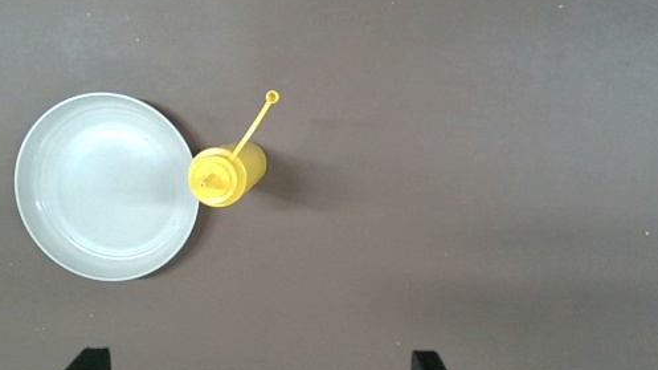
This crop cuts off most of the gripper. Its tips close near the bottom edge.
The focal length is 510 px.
the yellow squeeze bottle along-axis offset from the gripper tips - 0.236 meters
Up/down to aim the jaws at the yellow squeeze bottle (camera frame) - Up
end effector lateral offset to the yellow squeeze bottle - 0.045 meters to the left
